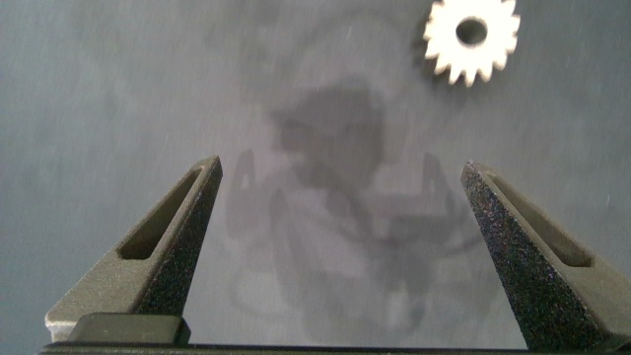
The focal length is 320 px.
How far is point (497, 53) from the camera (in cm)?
14.5
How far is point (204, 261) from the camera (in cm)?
19.6
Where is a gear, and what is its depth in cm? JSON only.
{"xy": [471, 26], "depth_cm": 15.0}
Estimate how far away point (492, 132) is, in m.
0.178
